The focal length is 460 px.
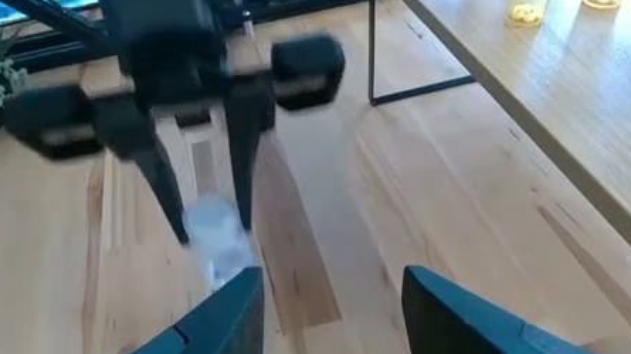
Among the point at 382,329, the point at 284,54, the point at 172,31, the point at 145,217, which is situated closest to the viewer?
the point at 172,31

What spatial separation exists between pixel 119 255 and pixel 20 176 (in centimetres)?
16.9

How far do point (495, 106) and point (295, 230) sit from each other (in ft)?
0.808

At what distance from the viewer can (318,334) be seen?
1.017 ft

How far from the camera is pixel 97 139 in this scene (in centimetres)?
25.7

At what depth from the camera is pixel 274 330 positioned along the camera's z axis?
314 millimetres

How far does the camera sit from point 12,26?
63.0cm

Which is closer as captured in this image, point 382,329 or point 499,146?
point 382,329

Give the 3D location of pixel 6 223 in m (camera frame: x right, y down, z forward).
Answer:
(-0.281, 0.042, 0.402)

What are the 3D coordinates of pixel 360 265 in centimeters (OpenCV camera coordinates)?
(3.5, 6.8, 34.9)

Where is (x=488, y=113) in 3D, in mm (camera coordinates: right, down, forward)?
(171, -62, 465)

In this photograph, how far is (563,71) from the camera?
0.256 m

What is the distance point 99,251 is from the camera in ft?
1.225

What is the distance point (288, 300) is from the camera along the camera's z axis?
13.00 inches

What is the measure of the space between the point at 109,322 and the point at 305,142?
9.33 inches

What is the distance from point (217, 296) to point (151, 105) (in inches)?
7.38

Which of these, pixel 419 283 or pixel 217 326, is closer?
pixel 217 326

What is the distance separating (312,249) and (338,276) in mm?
32

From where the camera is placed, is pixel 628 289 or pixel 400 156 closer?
pixel 628 289

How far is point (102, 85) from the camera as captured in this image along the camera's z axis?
1.816ft

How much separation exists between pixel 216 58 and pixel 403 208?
0.205 metres

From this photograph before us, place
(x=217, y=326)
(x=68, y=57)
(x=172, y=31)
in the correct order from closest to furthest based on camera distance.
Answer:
1. (x=217, y=326)
2. (x=172, y=31)
3. (x=68, y=57)

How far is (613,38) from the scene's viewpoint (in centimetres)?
27.4
